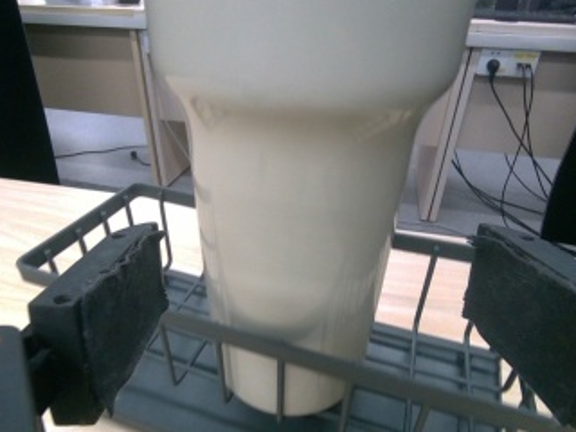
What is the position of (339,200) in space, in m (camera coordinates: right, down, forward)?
(0.015, -0.005, 0.117)

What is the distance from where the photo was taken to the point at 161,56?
0.105 meters

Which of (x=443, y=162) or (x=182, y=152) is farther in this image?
(x=182, y=152)

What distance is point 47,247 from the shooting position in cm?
19.0

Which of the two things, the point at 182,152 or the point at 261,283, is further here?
the point at 182,152

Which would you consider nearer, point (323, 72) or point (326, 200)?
point (323, 72)

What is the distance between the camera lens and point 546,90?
1.280 m

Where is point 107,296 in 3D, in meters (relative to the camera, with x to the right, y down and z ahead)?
(-0.034, 0.015, 0.071)

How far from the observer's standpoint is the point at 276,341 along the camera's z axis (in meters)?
0.146

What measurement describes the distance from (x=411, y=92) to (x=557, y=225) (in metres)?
1.366

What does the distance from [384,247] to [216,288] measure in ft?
0.212

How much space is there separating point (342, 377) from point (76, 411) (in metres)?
0.093

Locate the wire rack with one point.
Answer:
[92,236]

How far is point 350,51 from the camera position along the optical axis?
8.9 centimetres

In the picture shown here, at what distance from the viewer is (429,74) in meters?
0.099

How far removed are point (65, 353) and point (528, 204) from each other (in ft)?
6.467

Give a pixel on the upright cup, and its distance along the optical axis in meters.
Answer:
[303, 197], 0.114 meters

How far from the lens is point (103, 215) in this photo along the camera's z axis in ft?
0.722

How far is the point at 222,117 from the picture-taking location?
4.15 inches
